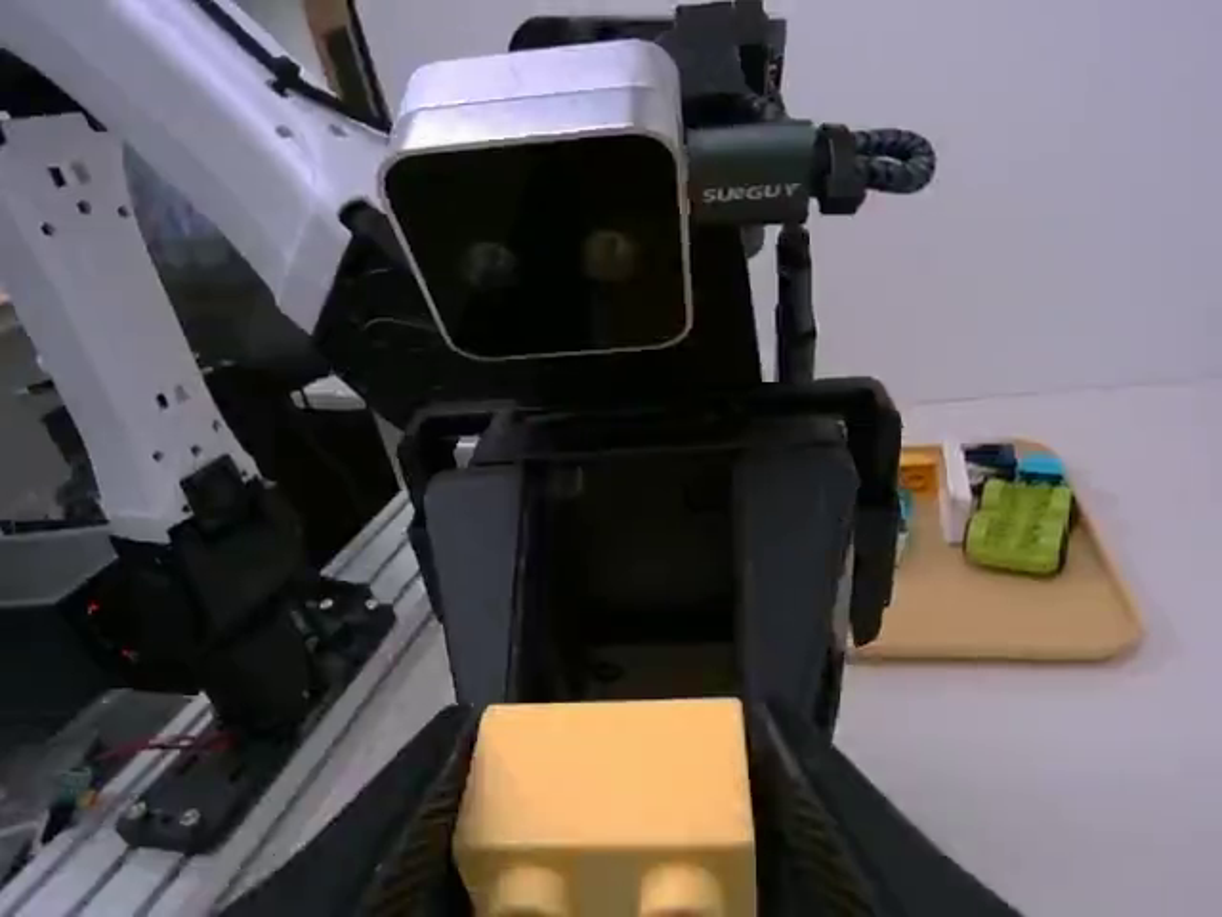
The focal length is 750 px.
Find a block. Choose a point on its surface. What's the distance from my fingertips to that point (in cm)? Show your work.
Where the fingertips would meet: at (618, 741), depth ≈ 9.5 cm
Block: at (608, 791), depth ≈ 7.7 cm
Forward = object depth - fingertip depth = 7.7 - 9.5 = -1.8 cm
Right of the fingertips ≈ -0.1 cm
Down from the fingertips ≈ -0.1 cm
Distance = sqrt(forward^2 + right^2 + down^2) = sqrt((-1.8)^2 + (-0.1)^2 + (-0.1)^2) = 1.8 cm
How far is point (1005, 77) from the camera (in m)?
0.618
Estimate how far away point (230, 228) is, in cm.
25.1
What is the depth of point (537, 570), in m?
0.129
